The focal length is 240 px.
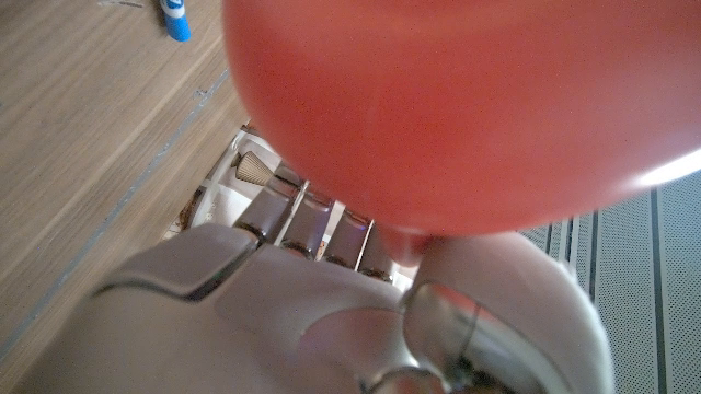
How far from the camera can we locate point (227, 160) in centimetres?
61.0

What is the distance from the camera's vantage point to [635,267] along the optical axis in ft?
3.59

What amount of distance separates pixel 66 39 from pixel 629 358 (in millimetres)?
1728

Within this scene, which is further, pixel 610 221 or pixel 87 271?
pixel 610 221

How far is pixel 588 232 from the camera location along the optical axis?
126.3 cm

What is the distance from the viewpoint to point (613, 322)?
1.08 m

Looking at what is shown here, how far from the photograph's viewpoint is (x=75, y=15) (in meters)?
0.15

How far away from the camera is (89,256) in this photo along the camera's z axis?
12.09 inches

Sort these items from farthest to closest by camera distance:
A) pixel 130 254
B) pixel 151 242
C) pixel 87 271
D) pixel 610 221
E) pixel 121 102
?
pixel 610 221 → pixel 151 242 → pixel 130 254 → pixel 87 271 → pixel 121 102

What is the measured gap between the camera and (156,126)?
0.29m

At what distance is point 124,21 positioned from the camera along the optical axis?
18.5cm

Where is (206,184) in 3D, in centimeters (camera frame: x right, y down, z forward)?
(-35.7, -4.7, 58.6)

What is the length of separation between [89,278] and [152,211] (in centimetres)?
11.6

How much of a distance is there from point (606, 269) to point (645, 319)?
0.687 feet

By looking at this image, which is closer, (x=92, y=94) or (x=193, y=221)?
(x=92, y=94)

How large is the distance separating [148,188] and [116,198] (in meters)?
0.06

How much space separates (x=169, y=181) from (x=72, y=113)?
24.1cm

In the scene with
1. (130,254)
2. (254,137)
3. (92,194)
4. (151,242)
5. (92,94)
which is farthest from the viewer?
(254,137)

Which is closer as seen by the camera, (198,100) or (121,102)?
(121,102)

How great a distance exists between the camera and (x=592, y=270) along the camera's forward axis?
1.19 m

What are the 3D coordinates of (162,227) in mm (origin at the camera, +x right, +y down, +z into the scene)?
(-390, 40, 495)

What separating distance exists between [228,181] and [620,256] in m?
1.68

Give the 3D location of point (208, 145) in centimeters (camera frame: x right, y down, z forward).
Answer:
(-29.1, -11.1, 48.4)
